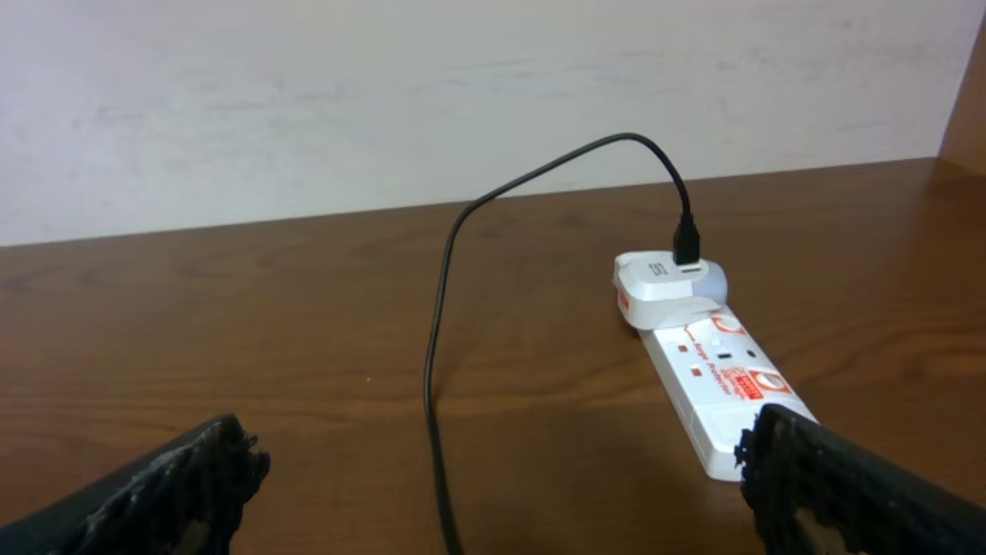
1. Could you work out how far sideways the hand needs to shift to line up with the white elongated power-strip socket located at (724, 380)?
Just about 13.8 centimetres right.
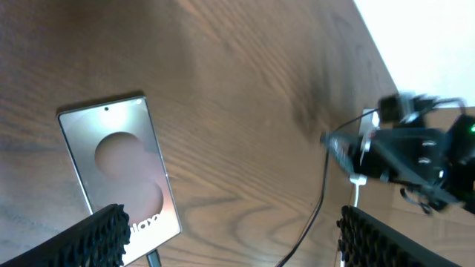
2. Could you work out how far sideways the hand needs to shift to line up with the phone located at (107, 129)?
Just about 12.3 centimetres left.
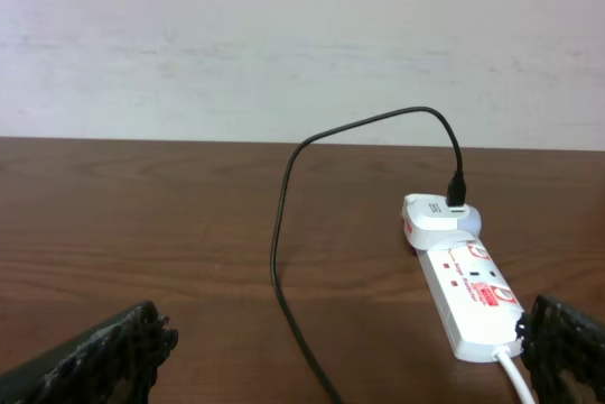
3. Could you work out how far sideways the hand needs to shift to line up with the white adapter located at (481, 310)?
Just about 11.2 centimetres right.
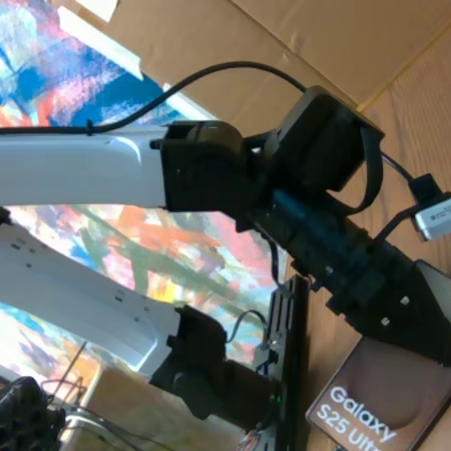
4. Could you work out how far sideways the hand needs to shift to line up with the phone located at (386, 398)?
Just about 10.9 centimetres right.
